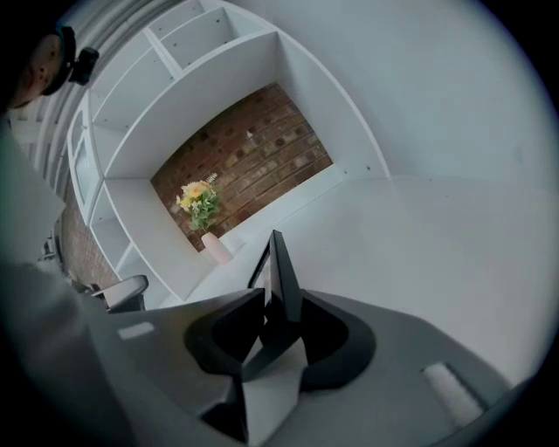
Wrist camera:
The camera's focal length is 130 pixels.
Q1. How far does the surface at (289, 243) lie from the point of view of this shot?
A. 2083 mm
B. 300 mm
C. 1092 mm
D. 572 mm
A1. B

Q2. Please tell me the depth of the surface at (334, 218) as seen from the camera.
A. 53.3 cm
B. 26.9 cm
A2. B

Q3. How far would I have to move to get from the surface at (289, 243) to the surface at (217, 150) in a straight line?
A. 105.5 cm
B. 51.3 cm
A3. B

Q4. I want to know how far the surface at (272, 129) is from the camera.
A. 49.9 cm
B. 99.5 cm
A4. A

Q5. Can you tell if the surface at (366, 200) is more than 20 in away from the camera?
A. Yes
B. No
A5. B

